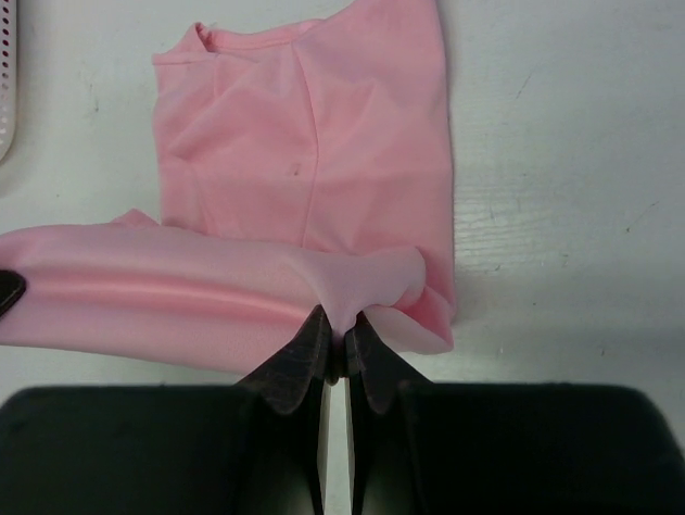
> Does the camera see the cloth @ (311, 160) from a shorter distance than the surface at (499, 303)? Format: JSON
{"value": false}
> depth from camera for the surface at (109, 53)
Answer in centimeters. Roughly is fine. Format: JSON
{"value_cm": 39}
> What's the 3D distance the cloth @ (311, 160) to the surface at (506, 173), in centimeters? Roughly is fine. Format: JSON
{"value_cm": 13}
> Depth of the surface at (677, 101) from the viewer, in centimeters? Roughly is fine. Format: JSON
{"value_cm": 22}
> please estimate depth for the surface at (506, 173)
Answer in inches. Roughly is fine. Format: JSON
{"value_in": 10}
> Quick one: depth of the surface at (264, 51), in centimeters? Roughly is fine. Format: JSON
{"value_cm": 32}
